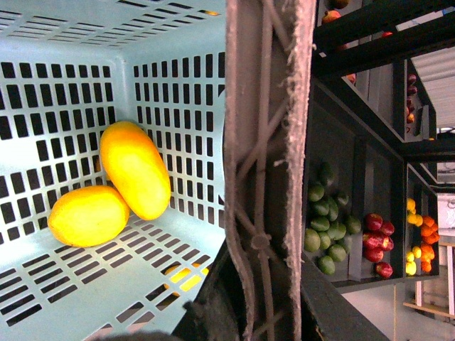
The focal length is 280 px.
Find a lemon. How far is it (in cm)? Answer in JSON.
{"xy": [90, 214], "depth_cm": 28.0}
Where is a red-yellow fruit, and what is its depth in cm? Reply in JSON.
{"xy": [133, 165], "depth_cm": 28.8}
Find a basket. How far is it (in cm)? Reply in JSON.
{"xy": [89, 64], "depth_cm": 29.7}
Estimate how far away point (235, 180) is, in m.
0.07
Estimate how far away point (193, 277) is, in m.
0.27
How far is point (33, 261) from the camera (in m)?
0.28
